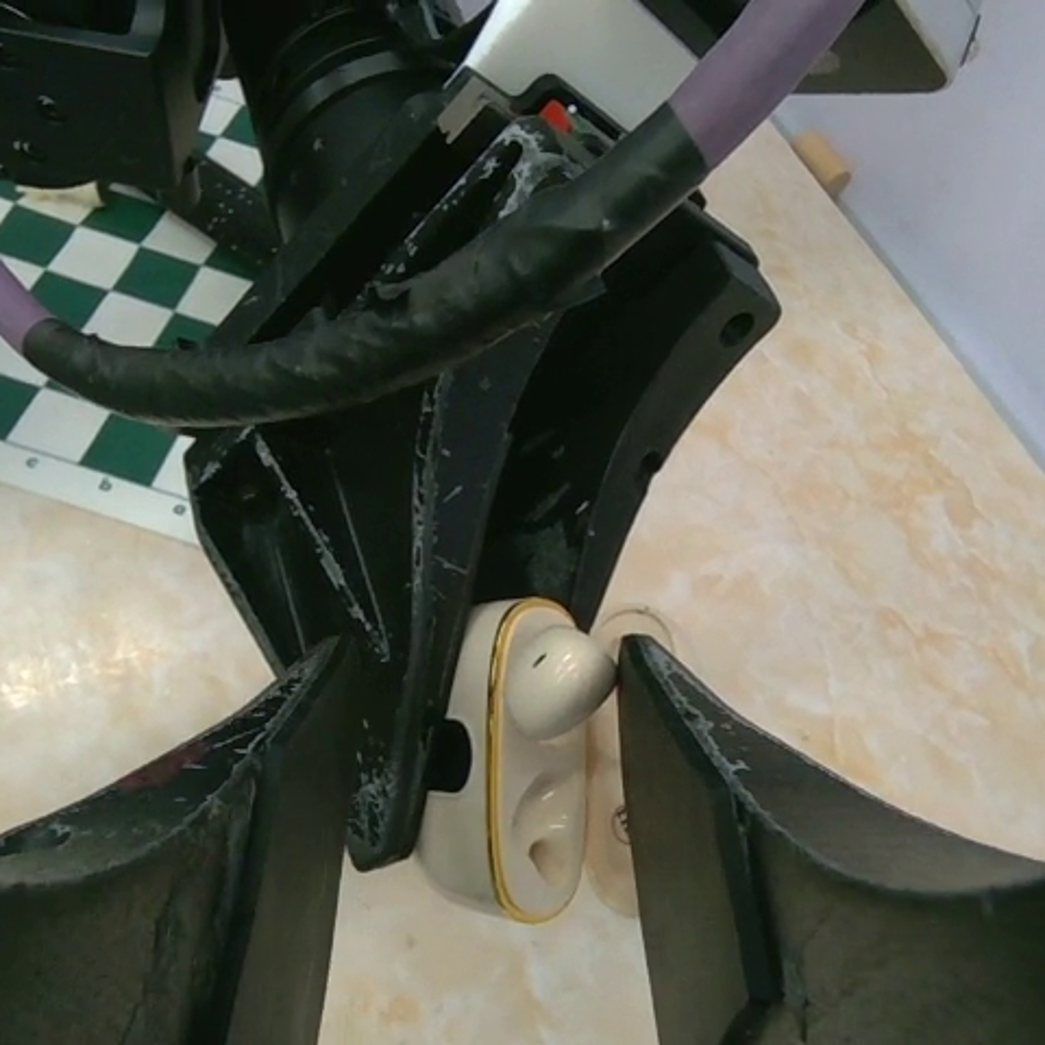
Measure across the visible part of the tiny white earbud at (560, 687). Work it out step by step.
Actual span: about 1.7 cm
Opposite edges: (534, 634), (579, 724)
Span in the image = sqrt((579 - 534)^2 + (724 - 634)^2) = 101 px
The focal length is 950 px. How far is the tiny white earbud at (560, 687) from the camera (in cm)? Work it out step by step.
Depth = focal length * actual span / span in the image = 950 * 1.7 / 101 = 16.0 cm
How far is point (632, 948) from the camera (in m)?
0.401
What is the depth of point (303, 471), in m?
0.175
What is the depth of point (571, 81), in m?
0.154
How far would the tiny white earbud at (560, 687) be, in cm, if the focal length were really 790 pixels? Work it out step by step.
Depth = focal length * actual span / span in the image = 790 * 1.7 / 101 = 13.3 cm
